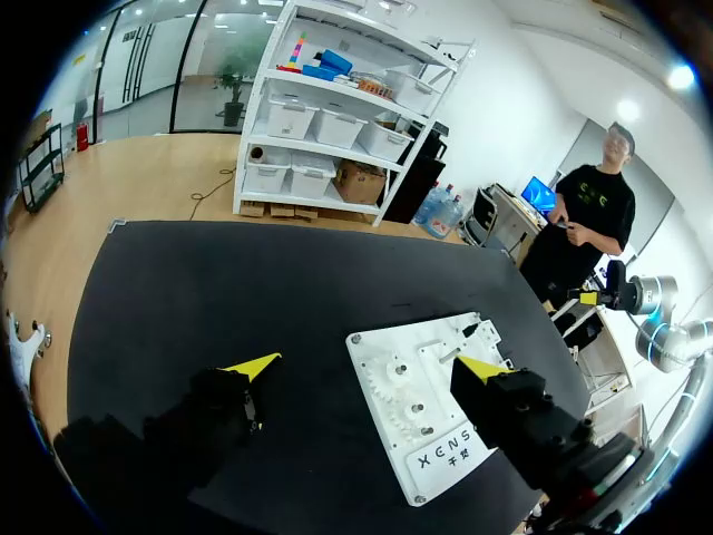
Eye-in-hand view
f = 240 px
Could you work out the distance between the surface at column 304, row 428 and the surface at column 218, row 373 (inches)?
7.2 inches.

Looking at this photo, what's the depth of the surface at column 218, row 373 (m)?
0.068 metres.

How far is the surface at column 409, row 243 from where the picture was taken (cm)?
54.0 centimetres.

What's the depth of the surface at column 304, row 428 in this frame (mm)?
201 millimetres.

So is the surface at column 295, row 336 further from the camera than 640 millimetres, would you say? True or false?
False.

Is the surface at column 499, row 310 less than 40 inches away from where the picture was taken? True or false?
True.

